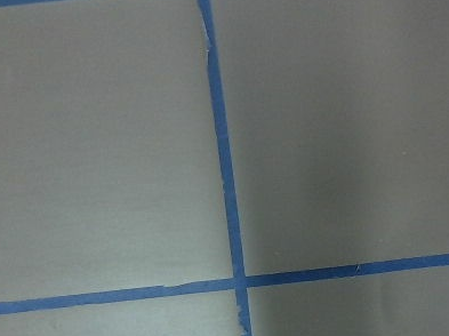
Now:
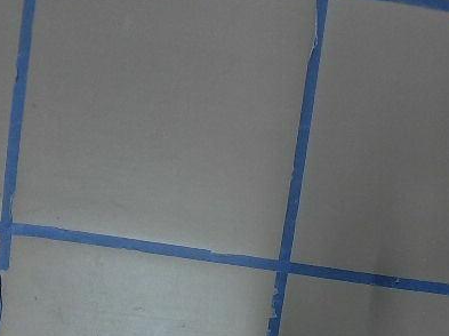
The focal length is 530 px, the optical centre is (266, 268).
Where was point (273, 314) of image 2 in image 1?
[243, 332]
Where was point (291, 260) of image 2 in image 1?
[246, 274]
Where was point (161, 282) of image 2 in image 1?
[123, 329]
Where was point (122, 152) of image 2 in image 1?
[46, 211]
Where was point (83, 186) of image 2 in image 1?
[18, 255]
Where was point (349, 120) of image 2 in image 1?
[267, 117]
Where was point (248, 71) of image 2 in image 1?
[149, 93]
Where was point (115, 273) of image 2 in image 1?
[76, 331]
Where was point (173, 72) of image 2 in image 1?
[72, 115]
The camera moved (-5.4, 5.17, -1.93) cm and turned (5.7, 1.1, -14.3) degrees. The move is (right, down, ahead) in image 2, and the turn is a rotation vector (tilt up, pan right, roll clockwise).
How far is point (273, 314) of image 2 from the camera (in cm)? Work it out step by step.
Same point in image 1: (243, 332)
Lens distortion: small
With the camera's turn undone = (243, 332) rotated by (-5.7, -1.1, 14.3) degrees = (210, 377)
Parallax in x = 210 - 273 = -63 px
Pixels from centre = 210 - 266 = -56 px
Depth = (focal length * move right - pixels from centre * move ahead) / parallax = (530 * (-5.4) - (-56) * (-1.93)) / (-63) = (-2862 - 108.08) / (-63) = -2970.08 / (-63) = 47.1 cm
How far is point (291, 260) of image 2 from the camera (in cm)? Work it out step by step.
Same point in image 1: (246, 274)
Lens distortion: small
With the camera's turn undone = (246, 274) rotated by (-5.7, -1.1, 14.3) degrees = (228, 320)
Parallax in x = 228 - 291 = -63 px
Pixels from centre = 228 - 266 = -38 px
Depth = (focal length * move right - pixels from centre * move ahead) / parallax = (530 * (-5.4) - (-38) * (-1.93)) / (-63) = (-2862 - 73.34) / (-63) = -2935.34 / (-63) = 46.6 cm
